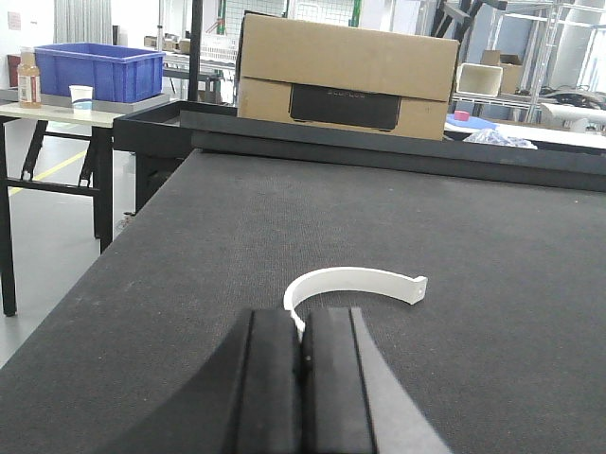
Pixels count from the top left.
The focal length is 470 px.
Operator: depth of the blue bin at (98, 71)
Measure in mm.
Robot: roughly 1492 millimeters
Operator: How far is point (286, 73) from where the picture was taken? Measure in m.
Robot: roughly 0.982 meters
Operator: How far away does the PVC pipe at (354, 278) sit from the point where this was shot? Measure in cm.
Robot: roughly 48.3 centimeters
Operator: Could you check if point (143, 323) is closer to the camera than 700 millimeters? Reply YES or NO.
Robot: YES
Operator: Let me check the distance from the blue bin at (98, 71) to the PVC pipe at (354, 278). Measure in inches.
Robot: roughly 51.6 inches
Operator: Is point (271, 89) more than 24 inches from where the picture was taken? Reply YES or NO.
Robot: YES
